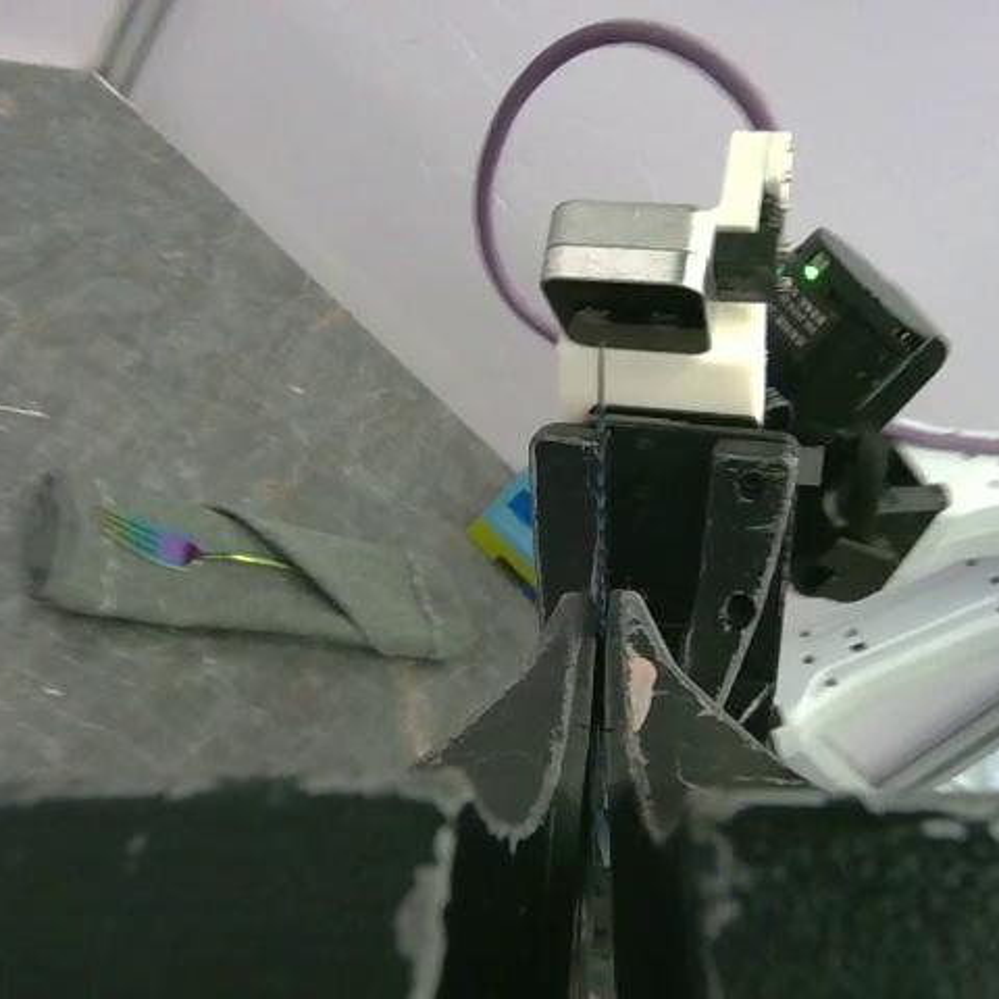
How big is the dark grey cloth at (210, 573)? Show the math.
Actual span ≈ 25.7 cm
Edges: (26, 531), (471, 633)
Span in the image = √((471 - 26)² + (633 - 531)²) = 457 px
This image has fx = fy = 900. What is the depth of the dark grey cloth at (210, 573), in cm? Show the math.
Depth = focal length × actual span / span in the image = 900 × 25.7 / 457 = 50.6 cm
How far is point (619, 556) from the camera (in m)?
0.26
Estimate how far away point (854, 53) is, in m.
0.68
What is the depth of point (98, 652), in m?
0.44
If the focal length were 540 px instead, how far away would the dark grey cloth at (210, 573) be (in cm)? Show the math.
Depth = focal length × actual span / span in the image = 540 × 25.7 / 457 = 30.4 cm
